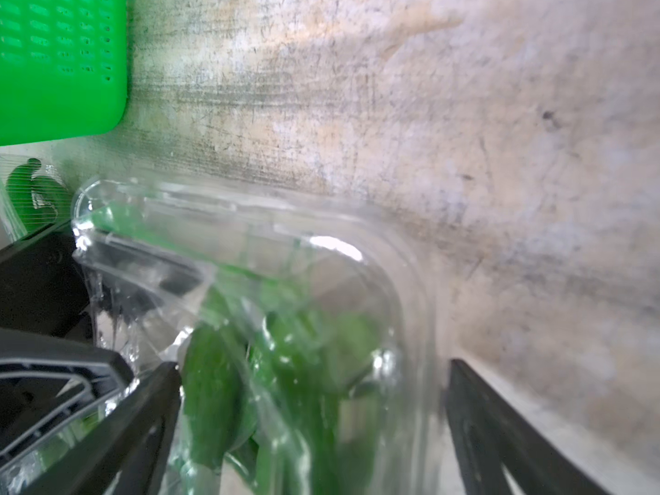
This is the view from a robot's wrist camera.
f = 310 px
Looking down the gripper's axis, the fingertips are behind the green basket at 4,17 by 113 mm.
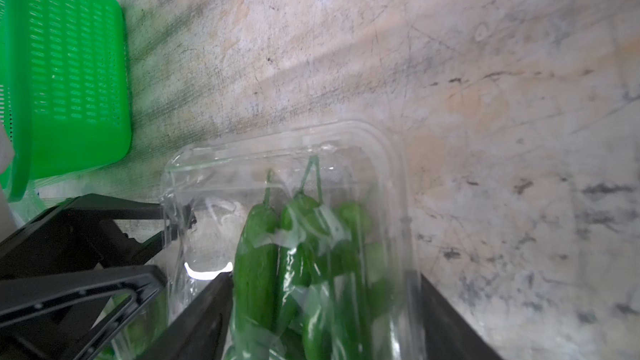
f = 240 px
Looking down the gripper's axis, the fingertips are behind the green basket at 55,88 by 168 mm.
